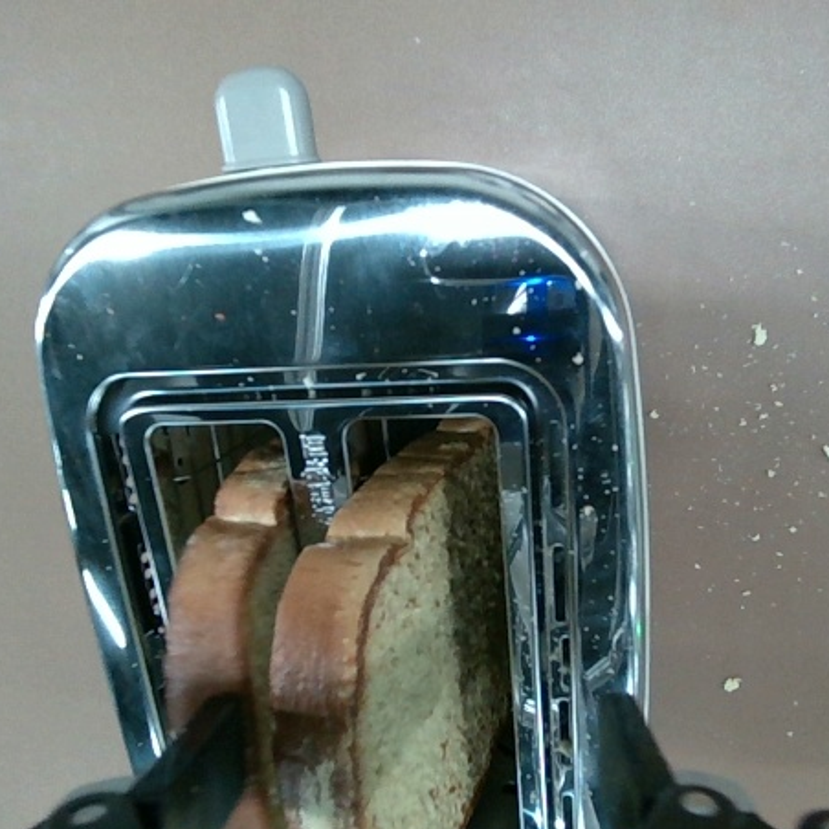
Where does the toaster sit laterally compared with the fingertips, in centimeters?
Left: 2.7cm.

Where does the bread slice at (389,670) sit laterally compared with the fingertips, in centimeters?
Left: 0.6cm.

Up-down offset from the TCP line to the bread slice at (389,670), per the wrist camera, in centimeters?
Up: 1.5cm.

